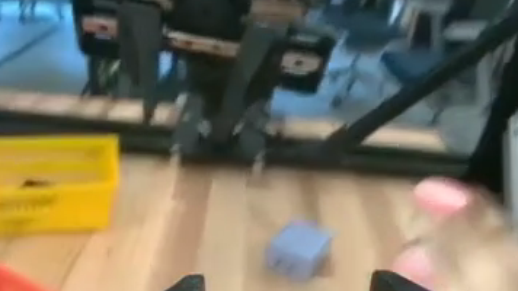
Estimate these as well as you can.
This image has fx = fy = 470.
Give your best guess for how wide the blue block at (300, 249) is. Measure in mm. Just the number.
58
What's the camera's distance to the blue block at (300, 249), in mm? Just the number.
440
